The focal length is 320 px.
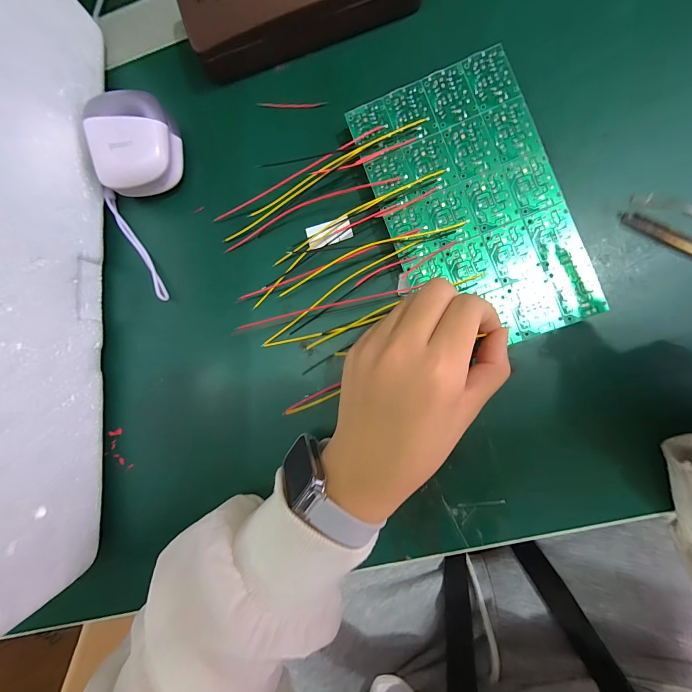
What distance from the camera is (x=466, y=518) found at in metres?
0.212

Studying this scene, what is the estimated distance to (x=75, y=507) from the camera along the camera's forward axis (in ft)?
0.699

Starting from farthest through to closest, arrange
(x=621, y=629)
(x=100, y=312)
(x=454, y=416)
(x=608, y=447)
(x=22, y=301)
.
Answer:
(x=621, y=629) → (x=100, y=312) → (x=608, y=447) → (x=22, y=301) → (x=454, y=416)

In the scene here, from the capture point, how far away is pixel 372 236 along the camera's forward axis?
8.75 inches

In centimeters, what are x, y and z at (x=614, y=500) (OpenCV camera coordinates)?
(16.6, 9.6, 20.1)

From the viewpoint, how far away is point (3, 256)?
0.564 ft

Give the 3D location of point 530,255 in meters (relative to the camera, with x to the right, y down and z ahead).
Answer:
(0.112, -0.055, 0.197)

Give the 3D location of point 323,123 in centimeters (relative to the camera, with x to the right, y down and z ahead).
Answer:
(-1.5, -15.5, 22.6)

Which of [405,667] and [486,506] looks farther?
[405,667]

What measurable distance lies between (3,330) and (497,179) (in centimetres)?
29.1

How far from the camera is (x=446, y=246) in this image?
20.3cm

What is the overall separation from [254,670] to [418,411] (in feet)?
0.558

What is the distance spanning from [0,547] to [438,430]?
23.6cm

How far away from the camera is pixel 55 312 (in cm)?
20.0

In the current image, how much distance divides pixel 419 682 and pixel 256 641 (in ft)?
0.754

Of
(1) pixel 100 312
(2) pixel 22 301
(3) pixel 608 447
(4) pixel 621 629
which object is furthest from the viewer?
(4) pixel 621 629

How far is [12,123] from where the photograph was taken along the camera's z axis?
0.578 ft

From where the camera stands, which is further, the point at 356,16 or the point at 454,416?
the point at 356,16

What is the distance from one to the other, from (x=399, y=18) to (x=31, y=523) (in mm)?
388

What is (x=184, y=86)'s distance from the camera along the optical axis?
234mm

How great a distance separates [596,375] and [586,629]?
0.246 metres

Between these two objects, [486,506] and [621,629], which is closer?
[486,506]

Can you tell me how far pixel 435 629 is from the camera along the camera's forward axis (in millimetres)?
317
